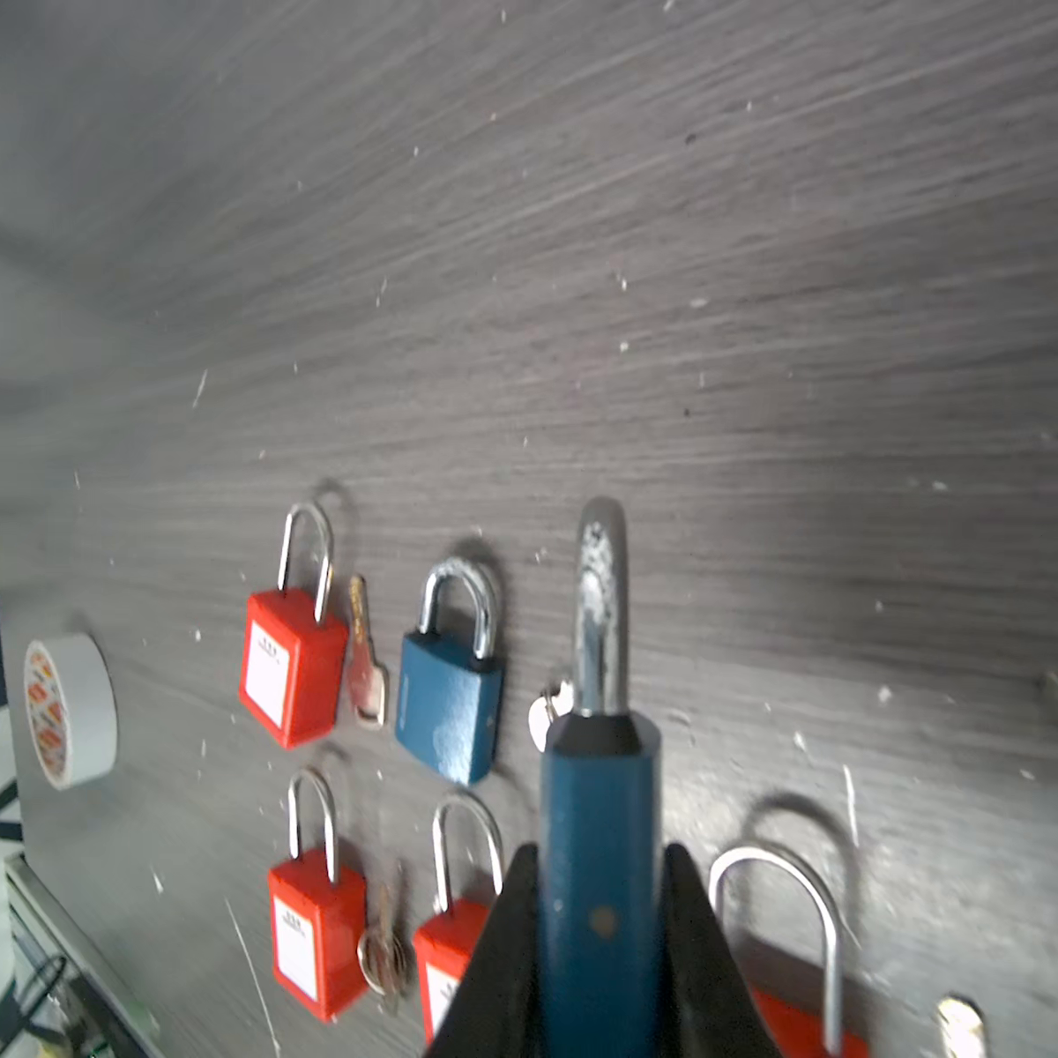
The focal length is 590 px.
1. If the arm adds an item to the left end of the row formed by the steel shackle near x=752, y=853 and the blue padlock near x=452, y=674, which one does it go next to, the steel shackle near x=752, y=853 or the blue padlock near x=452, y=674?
the blue padlock
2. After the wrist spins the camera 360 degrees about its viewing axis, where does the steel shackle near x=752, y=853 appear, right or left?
right
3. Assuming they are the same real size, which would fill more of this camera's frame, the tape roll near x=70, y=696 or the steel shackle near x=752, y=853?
the steel shackle
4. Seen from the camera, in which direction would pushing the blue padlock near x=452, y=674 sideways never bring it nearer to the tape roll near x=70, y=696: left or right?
right
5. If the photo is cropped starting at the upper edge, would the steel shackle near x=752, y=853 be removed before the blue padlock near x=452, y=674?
no
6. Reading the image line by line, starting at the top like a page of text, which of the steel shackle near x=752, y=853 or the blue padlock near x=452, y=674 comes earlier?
the blue padlock
